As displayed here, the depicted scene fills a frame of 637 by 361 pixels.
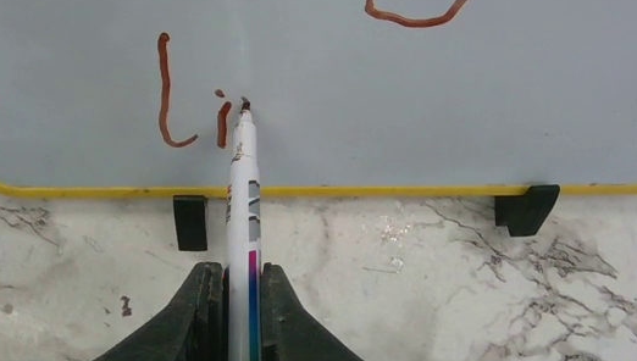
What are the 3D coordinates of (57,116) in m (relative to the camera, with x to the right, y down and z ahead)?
(-0.095, -0.024, 0.186)

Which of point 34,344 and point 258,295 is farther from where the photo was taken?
point 34,344

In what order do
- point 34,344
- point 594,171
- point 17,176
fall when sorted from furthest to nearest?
point 594,171 > point 34,344 > point 17,176

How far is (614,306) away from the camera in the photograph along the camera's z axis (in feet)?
0.94

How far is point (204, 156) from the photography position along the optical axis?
0.21m

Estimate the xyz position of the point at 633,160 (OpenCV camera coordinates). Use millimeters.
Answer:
(138, -8, 247)

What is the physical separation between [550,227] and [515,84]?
10.8 cm

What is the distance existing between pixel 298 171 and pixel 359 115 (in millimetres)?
36

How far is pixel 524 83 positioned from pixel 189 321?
0.16 m

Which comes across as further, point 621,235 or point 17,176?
point 621,235

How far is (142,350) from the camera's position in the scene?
0.268ft

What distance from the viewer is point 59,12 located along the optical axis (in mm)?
159

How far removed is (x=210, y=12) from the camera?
0.17 meters

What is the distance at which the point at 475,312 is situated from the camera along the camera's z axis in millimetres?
270

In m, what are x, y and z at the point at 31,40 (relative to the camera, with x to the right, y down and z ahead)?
(-0.093, -0.045, 0.164)

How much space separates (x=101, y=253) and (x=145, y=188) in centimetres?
4.5

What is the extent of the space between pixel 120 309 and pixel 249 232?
0.403 ft

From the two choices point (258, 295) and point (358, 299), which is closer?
point (258, 295)

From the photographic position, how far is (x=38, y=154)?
19.6cm

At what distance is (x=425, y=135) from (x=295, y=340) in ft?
0.47

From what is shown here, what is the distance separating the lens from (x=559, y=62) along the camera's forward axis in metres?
0.20

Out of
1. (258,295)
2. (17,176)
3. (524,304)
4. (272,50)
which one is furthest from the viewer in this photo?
(524,304)

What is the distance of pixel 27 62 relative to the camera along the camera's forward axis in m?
0.17
